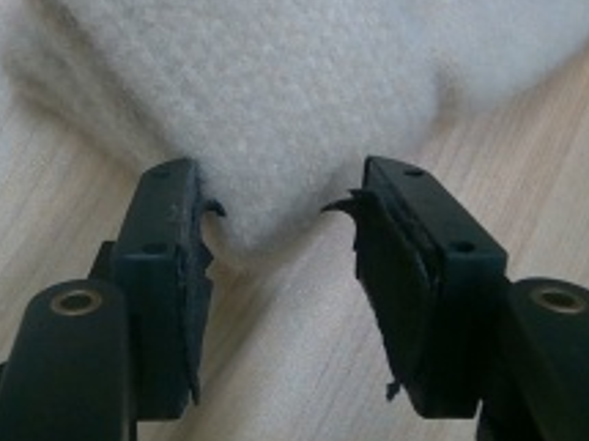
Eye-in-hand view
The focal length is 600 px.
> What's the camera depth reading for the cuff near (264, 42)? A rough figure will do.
12 centimeters
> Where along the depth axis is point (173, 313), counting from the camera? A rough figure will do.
8 centimeters
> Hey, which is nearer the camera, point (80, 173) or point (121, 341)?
point (121, 341)
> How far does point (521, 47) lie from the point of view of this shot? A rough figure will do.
15 centimeters
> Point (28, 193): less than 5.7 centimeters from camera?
no
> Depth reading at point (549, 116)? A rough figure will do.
17 centimeters
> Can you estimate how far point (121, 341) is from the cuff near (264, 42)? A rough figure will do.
7 centimeters
